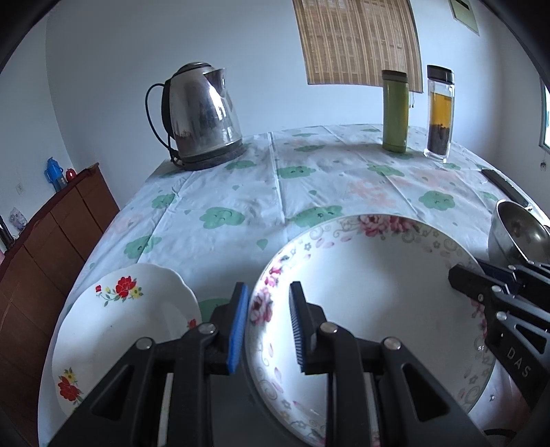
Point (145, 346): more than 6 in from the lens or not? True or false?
false
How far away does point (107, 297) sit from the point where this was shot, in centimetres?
16.1 cm
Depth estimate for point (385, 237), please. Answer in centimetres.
16.0 cm
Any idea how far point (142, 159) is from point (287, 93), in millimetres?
1400 mm
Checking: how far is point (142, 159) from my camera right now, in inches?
63.7 in
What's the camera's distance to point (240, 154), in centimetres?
45.3 cm
